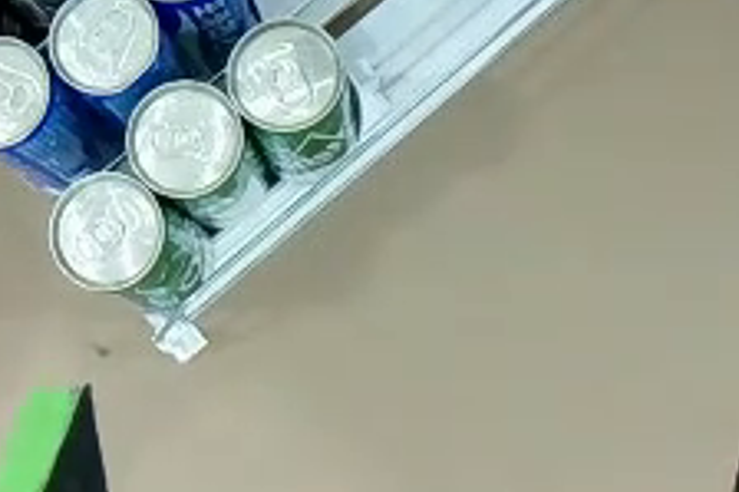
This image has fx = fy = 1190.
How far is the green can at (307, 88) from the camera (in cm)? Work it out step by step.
Physical span ≈ 4.9 cm
Edge pixels: (244, 120), (344, 70)
Span in the image = √((344 − 244)² + (120 − 70)²) = 112 px
Depth = focal length × physical span ÷ span in the image = 1190 × 4.9 ÷ 112 = 52.1 cm
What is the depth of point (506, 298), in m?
0.633
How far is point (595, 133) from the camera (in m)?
0.654
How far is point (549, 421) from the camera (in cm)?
61.7
